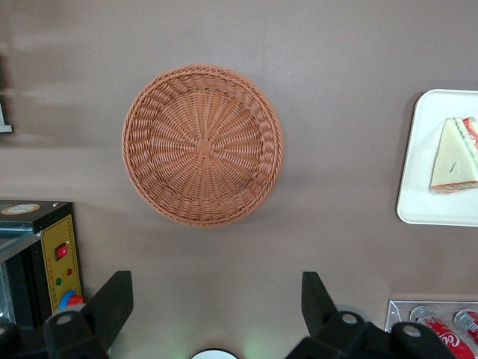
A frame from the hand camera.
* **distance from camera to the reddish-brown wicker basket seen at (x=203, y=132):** 22 inches.
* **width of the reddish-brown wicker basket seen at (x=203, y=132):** 11 inches.
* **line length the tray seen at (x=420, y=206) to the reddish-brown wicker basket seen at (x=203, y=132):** 18 inches.
